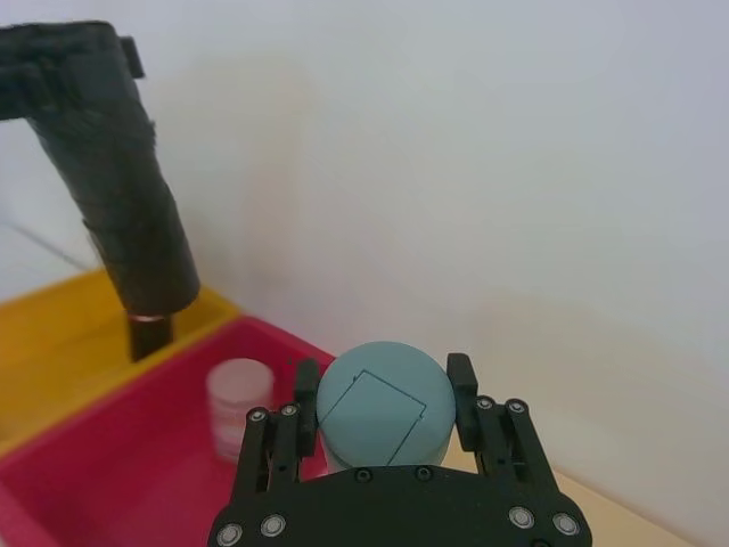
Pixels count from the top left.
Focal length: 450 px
(1) Compare the depth of the spot at pixel 334,143 and the spot at pixel 437,49; which is closer to the camera? Return JSON.
Solution: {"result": "spot at pixel 437,49"}
(2) Give me the range from the camera to the spot at pixel 482,243. In centimetres, please. Return JSON.
Solution: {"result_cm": 30.8}
(3) Can you tell me which is farther away, the spot at pixel 676,42 or the spot at pixel 82,18? Return JSON.
Solution: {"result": "spot at pixel 82,18"}
